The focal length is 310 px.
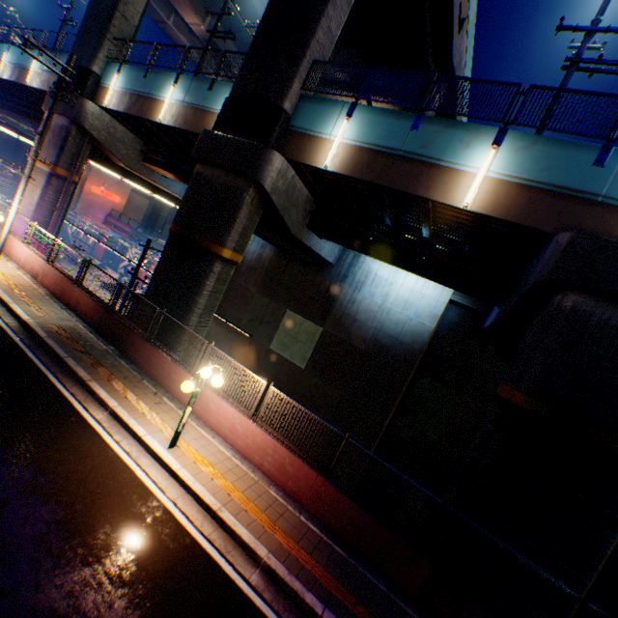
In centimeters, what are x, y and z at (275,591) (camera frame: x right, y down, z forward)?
(-63, 533, 583)

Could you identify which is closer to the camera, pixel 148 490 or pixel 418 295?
pixel 148 490

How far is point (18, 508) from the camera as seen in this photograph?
5.23 metres

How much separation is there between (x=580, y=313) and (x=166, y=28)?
44632mm

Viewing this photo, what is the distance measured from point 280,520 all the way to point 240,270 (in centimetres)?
1856

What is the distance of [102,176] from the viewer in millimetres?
47531

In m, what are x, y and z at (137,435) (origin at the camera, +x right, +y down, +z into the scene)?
(-4.38, 3.22, 7.90)

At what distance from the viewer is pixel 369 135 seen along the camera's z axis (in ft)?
35.6

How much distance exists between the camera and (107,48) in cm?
1769

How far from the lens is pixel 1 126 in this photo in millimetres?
37938

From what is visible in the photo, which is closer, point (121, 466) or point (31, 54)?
point (121, 466)

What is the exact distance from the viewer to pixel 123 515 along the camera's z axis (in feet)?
19.4

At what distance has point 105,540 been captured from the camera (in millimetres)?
5363

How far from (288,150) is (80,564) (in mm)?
12959

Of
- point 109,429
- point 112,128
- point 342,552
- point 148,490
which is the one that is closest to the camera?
point 148,490

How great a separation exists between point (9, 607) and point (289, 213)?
13.1 m

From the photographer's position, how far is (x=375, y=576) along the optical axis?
692 cm

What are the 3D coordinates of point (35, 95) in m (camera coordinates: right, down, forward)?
(-21.26, -16.61, 24.00)

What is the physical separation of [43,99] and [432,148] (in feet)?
102

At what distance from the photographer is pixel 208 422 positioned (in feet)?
31.0

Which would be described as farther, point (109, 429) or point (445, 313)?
point (445, 313)

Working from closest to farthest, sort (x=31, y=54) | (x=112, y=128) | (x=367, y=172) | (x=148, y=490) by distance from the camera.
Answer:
(x=148, y=490) < (x=367, y=172) < (x=31, y=54) < (x=112, y=128)

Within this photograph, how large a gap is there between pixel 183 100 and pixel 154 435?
49.8ft
